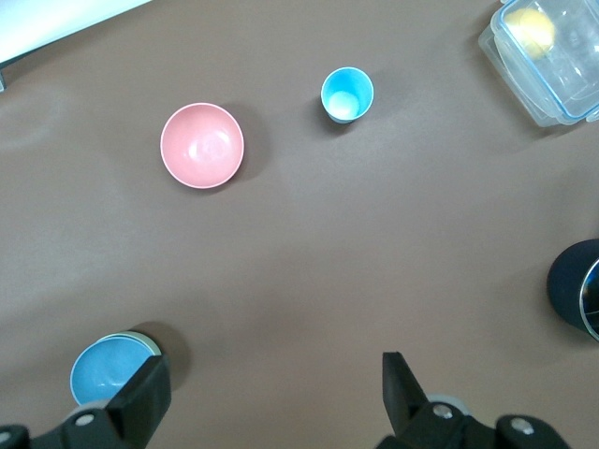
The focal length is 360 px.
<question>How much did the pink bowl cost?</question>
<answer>Can't tell from the photo.</answer>
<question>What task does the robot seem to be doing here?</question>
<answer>It seems to be handling or sorting tableware on a flat surface, though the exact goal isn't clear.</answer>
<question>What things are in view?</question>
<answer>Pink bowl, blue cups or bowls, dark round container, clear lidded container with something yellow inside, black gripper fingers, pale panel at the corner.</answer>
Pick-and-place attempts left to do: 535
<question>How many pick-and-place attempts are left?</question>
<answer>There are 535 pick-and-place attempts left.</answer>
<question>Along the viewing direction, how far away is the spot at pixel (353, 252)? A rough figure will do.</question>
<answer>63 centimeters</answer>
